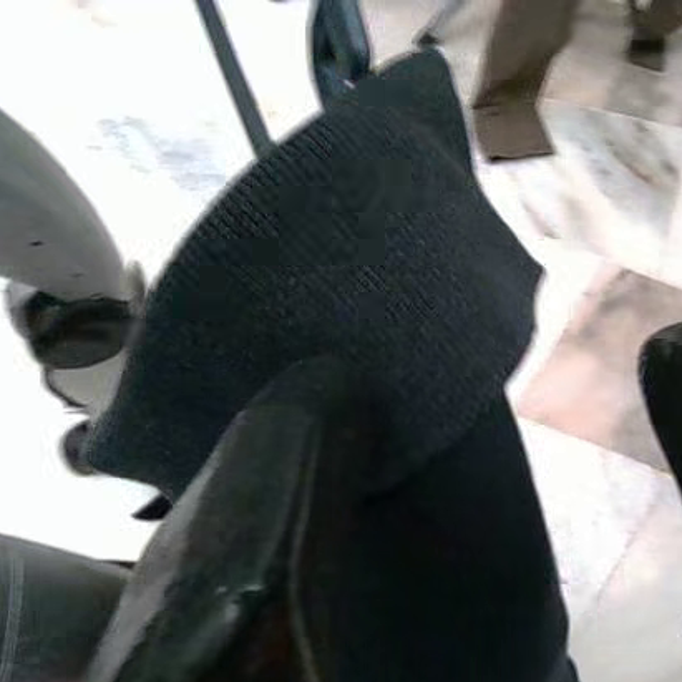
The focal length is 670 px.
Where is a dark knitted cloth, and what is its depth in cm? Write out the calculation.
Location: (359, 248)
Edges: (126, 477), (485, 201)
Size in the image = sqrt((485 - 126)^2 + (477 - 201)^2) = 453 px
Physical size: about 7.3 cm
Distance = focal length * physical size / size in the image = 670 * 7.3 / 453 = 10.8 cm
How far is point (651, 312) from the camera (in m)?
0.976
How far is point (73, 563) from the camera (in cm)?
34.7
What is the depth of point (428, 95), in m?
0.108
